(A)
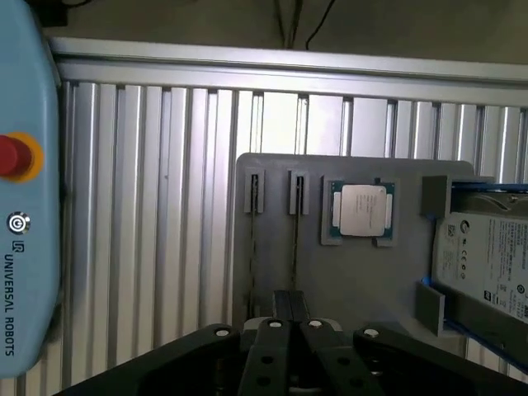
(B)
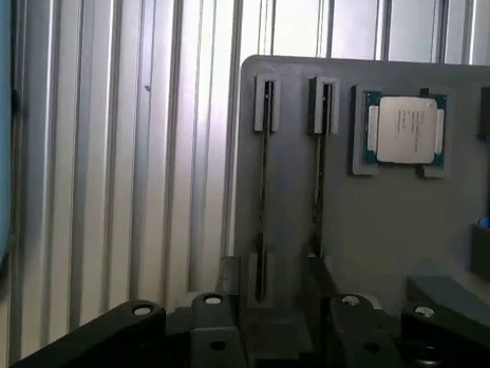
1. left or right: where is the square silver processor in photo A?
right
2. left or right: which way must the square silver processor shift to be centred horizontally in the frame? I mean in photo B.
left
